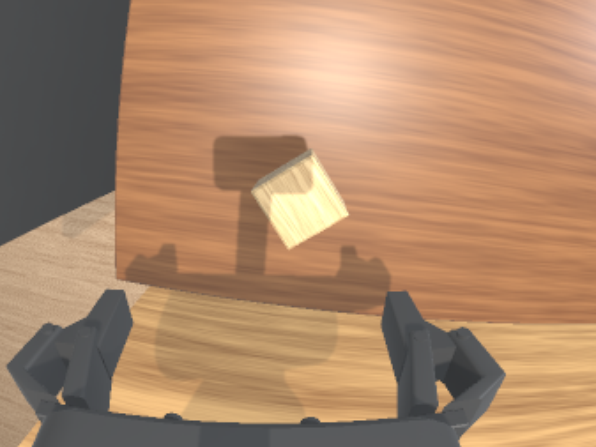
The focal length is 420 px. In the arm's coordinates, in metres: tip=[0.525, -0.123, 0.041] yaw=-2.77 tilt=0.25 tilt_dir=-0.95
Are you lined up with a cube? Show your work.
Cube: pixel (299, 198)
Going straight down, the gripper lands at: (277, 223)
Error right in the image ≈ 0.015 m
Error up in the image ≈ 0.025 m
Image right, in the arm's axes = (cos(yaw), sin(yaw)) = (cos(-2.77), sin(-2.77)) = (-0.932, -0.363)
Image up, in the arm's axes = (-sin(yaw), cos(yaw)) = (0.363, -0.932)
Move = error right * image right + error up * image up = 0.015 * (-0.932, -0.363) + 0.025 * (0.363, -0.932) = (-0.005, -0.029) m
Goal = tip + move = (0.525, -0.123) + (-0.005, -0.029) = (0.520, -0.152) m
Distance to move = sqrt((-0.005)^2 + (-0.029)^2) = 0.029 m
Lined up (within 0.02 m)? 0.029 >= 0.02, so no
